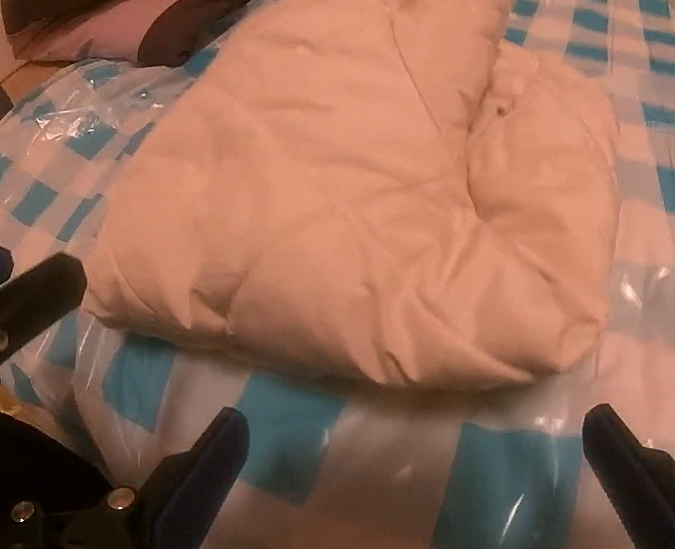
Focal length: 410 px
the spot at pixel (474, 533) or the spot at pixel (158, 345) nearer to camera Answer: spot at pixel (474, 533)
Need depth of the spot at pixel (404, 467) from the camera. Give it in inches. Number only. Answer: 6.3
The spot at pixel (464, 157) is further than the spot at pixel (363, 173) by how much? Give it in inches. Number only. Answer: 0.9
What is the distance between the camera and the spot at pixel (357, 536)? Give it in inches. Number only. Answer: 5.8
Are the camera and the spot at pixel (457, 194) separated by more than 3.2 inches? Answer: Yes.
